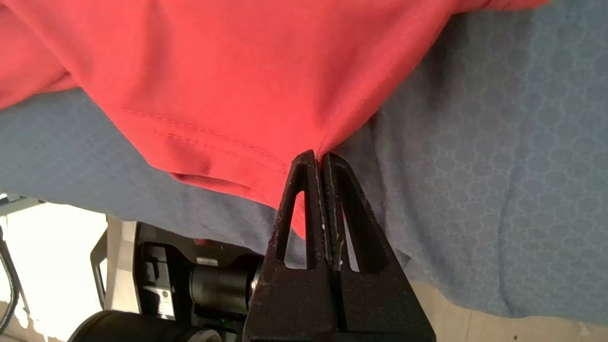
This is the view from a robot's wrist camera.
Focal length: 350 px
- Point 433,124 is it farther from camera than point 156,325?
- no
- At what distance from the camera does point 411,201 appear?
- The depth is 13.7 centimetres.
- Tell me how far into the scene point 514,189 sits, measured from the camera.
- It's 12.6 centimetres away.
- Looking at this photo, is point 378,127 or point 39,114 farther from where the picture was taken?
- Probably point 39,114.
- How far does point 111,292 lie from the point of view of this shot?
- 71.4 centimetres, roughly.
